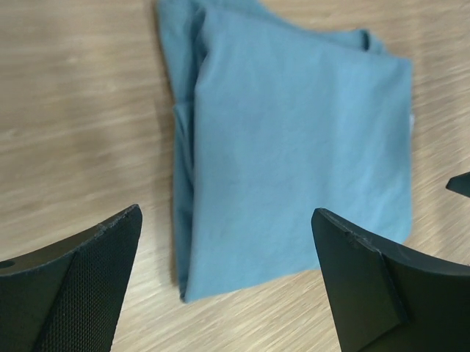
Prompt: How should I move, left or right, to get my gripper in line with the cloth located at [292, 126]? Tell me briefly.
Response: Right!

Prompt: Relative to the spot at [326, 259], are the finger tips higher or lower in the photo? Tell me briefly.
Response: In the photo, the finger tips appear higher than the spot at [326, 259].

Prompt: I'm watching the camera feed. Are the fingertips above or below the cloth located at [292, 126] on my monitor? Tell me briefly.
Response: In the image, the fingertips are below the cloth located at [292, 126].

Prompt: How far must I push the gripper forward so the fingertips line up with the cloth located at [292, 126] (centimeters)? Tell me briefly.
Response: 10.2 cm ahead.

